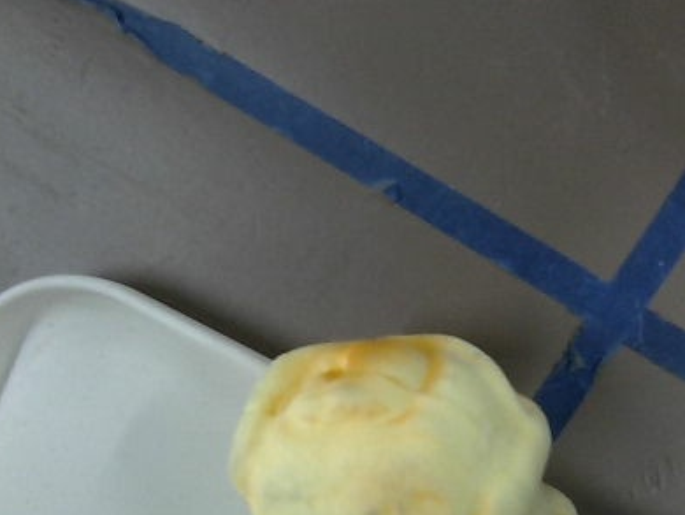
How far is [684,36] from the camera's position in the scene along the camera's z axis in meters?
0.181

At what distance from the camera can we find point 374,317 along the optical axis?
0.196 meters

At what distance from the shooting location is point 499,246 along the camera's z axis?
19.0cm

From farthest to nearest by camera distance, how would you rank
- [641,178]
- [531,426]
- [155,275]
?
[155,275] > [641,178] > [531,426]

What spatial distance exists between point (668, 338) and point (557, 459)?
0.038m

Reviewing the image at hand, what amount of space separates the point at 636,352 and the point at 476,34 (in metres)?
0.082

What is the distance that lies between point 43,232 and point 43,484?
0.217ft

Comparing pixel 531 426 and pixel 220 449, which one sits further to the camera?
pixel 220 449

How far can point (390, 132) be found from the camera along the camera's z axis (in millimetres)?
194

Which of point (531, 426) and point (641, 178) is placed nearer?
point (531, 426)

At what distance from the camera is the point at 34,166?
211 mm

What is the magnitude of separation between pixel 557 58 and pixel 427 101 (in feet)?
0.101

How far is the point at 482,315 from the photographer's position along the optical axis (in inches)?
7.54

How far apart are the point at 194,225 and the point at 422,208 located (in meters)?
0.057

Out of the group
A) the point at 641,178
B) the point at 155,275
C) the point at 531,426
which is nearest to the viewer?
the point at 531,426

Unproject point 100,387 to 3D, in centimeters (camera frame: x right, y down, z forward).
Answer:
(-6.2, 3.3, 20.9)

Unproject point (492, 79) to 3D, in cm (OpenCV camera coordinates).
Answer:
(3.5, -4.1, 18.9)

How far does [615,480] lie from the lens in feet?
0.615

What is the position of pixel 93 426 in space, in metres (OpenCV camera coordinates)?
(-0.064, 0.044, 0.210)

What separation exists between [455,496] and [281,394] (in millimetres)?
41

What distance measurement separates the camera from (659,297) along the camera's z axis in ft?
0.603

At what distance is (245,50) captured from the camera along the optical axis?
0.654ft

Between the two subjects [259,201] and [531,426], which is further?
[259,201]
